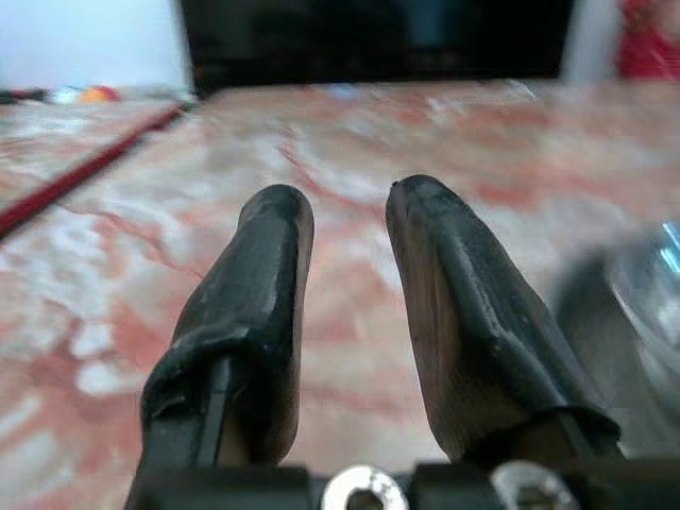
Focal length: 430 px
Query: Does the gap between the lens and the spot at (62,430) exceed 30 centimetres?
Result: No
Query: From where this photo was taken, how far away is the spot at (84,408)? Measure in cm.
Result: 19.7
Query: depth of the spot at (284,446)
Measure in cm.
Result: 8.0
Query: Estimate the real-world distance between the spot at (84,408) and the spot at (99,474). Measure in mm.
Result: 39
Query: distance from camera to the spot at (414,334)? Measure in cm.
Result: 9.2
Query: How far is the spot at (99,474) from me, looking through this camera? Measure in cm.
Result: 16.9
